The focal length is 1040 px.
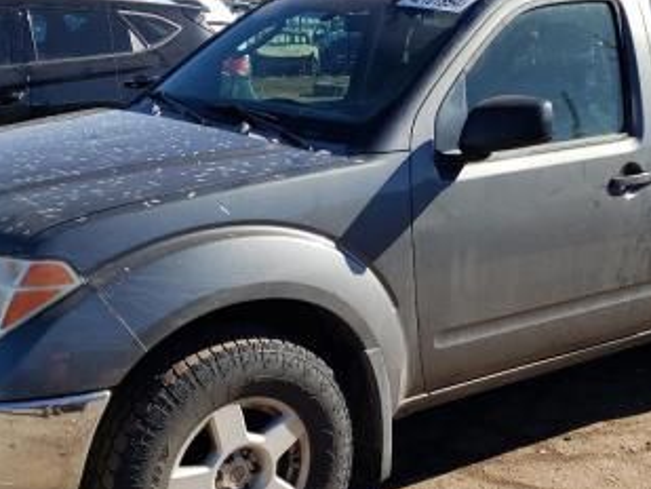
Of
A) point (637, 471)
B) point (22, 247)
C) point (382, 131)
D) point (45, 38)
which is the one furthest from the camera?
point (45, 38)

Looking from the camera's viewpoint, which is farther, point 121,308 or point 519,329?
point 519,329

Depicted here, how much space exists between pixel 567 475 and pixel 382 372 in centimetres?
118

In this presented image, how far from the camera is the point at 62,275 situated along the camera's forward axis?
2.69 meters

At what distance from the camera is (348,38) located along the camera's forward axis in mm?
3844

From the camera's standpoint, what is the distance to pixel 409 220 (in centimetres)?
328

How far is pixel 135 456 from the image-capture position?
278cm

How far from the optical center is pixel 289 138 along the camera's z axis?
3.48 m

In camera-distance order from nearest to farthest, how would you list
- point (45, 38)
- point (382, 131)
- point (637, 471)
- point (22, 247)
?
point (22, 247)
point (382, 131)
point (637, 471)
point (45, 38)

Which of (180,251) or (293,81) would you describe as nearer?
(180,251)

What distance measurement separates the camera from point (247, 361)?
294 cm

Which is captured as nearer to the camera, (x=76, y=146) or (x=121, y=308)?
(x=121, y=308)

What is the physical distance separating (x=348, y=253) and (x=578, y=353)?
47.7 inches

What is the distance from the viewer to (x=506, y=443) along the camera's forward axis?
4.30m

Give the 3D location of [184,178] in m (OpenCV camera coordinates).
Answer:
(-0.41, -0.19, 3.07)

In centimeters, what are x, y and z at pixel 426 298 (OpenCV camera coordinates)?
(33, 17, 336)

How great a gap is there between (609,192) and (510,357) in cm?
70

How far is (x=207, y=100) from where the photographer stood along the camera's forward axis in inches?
159

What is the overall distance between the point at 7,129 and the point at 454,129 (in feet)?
5.60

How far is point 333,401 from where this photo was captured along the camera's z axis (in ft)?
10.3

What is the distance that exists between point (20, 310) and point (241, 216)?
2.16ft

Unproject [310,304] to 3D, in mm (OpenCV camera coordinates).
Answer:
(-43, 177, 3083)

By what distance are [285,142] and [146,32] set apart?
14.7 ft
